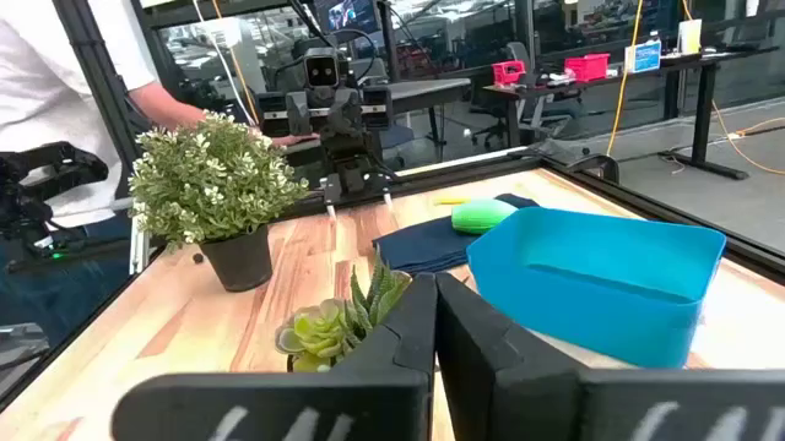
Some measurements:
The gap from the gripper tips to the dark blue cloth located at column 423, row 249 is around 0.40 metres.
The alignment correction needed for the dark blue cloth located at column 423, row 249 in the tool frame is 0.02 metres right and 0.16 metres down.
